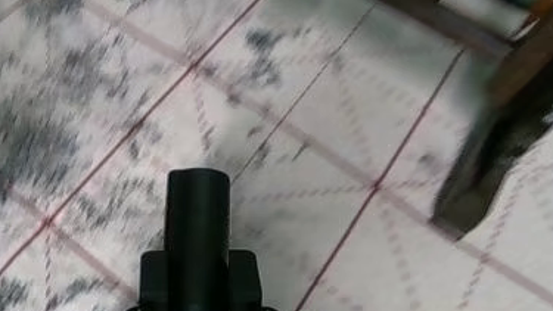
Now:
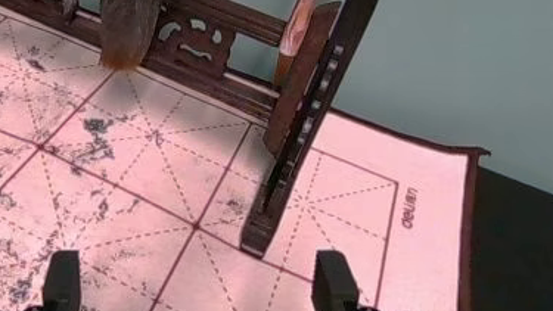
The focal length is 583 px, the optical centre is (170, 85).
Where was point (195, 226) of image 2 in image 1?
[375, 186]
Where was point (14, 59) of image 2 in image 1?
out of view
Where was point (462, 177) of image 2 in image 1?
out of view
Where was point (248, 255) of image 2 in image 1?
[441, 233]
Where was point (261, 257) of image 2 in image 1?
[459, 238]
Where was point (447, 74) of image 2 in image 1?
out of view
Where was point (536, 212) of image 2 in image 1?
out of view
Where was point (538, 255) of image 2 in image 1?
out of view
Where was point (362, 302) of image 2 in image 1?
out of view
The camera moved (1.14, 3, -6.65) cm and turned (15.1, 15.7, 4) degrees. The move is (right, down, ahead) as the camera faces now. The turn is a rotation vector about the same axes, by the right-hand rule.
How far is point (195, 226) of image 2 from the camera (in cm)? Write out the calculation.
Match in image 1: (375, 186)
Lens distortion: small
Corrected for the turn = (375, 186) rotated by (-15.1, -15.7, -4) degrees = (228, 335)
Disparity in y = 335 - 226 = 109 px
Pixels from centre = 335 - 85 = 250 px
Depth = (focal length × move down - pixels from centre × move ahead) / disparity = (583 × 3 - 250 × (-6.65)) / 109 = (1749 - (-1662.5)) / 109 = 3411.5 / 109 = 31.3 cm
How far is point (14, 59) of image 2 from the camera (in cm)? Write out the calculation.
Match in image 1: out of view, so can't triangulate
Depth by eye ≈ 39.2 cm
